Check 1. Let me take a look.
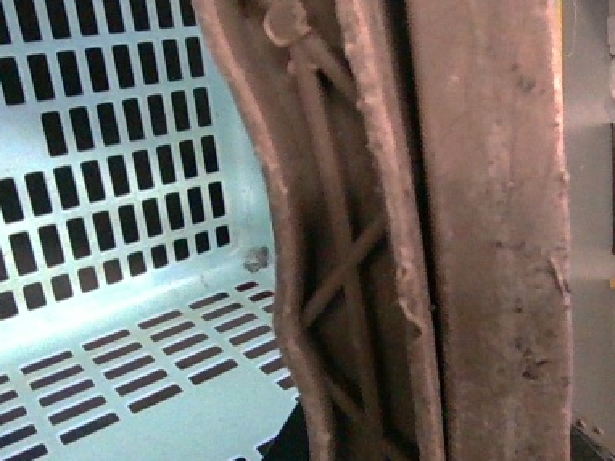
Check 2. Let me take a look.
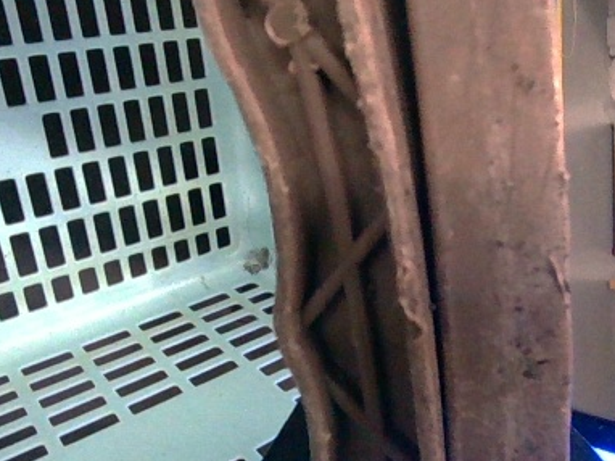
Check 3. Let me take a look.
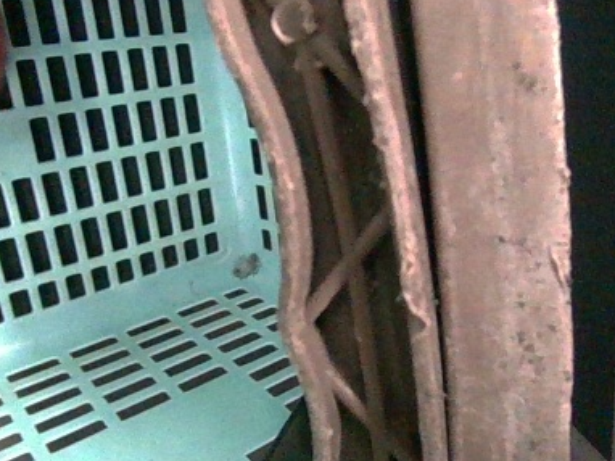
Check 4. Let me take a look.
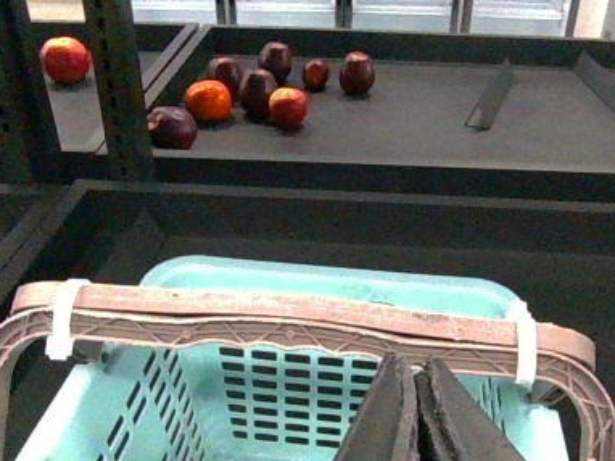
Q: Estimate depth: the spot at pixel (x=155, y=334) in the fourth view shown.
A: Close to 29.0 centimetres.
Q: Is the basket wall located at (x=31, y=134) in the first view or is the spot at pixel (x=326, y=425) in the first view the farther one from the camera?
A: I'd go with the basket wall located at (x=31, y=134) in the first view.
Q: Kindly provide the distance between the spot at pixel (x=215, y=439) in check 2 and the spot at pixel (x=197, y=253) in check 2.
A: Best guess: 12.6 centimetres.
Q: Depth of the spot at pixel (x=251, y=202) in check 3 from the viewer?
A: Estimated at 37.8 centimetres.
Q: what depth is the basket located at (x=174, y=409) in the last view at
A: Close to 50.7 centimetres.
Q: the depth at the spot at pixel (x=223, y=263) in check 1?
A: That's 36.7 centimetres.
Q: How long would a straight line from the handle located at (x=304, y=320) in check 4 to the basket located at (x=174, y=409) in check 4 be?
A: ~26.7 centimetres
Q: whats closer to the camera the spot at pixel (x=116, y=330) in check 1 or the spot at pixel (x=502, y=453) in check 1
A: The spot at pixel (x=502, y=453) in check 1, by the look of it.
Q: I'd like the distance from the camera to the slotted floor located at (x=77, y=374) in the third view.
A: I'd say 31.4 centimetres.
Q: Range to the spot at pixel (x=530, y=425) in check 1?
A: 6.8 centimetres.
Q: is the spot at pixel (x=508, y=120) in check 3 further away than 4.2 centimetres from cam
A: yes
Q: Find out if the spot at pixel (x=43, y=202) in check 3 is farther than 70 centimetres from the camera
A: no
